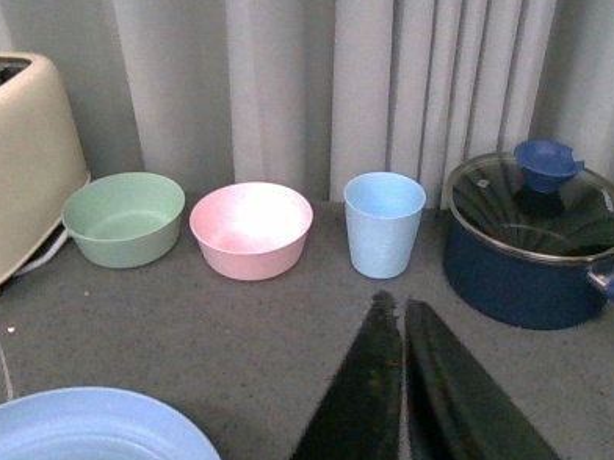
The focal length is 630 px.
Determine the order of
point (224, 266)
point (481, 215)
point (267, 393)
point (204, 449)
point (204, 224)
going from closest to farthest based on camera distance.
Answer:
1. point (204, 449)
2. point (267, 393)
3. point (481, 215)
4. point (224, 266)
5. point (204, 224)

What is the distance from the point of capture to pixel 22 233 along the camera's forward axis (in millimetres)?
601

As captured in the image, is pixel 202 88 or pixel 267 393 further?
pixel 202 88

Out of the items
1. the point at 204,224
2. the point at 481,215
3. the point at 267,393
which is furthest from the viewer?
the point at 204,224

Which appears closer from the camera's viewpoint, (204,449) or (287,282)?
(204,449)

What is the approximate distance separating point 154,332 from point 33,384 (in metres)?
0.10

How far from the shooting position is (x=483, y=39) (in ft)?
1.88

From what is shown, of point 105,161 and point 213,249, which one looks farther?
point 105,161

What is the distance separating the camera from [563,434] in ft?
1.54

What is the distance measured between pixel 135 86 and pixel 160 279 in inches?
7.99

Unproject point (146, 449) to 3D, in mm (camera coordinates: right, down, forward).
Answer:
(-107, 147, 435)

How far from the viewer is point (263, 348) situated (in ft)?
1.77

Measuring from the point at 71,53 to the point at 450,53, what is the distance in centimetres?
40.6

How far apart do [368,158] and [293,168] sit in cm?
8.6

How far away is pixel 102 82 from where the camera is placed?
0.70 metres

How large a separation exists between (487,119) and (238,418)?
0.37m

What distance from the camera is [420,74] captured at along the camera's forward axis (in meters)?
0.60

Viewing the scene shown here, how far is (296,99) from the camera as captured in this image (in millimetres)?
645

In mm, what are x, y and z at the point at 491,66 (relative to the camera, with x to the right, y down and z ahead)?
(177, -157, 581)

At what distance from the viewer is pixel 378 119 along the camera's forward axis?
2.087ft

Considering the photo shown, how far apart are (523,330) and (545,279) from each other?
0.07m

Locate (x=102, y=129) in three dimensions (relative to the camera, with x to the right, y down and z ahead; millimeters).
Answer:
(-239, -119, 734)

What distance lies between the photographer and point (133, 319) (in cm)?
56.7
